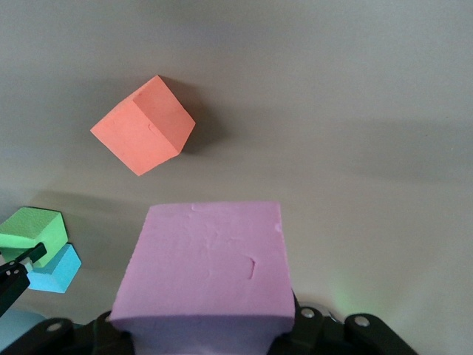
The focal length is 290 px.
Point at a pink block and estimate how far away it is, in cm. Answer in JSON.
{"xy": [205, 288], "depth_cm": 10.0}
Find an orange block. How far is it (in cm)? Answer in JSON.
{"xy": [146, 129], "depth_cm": 24.7}
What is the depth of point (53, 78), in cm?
29.7
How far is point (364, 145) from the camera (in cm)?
29.4
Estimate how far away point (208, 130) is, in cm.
31.0
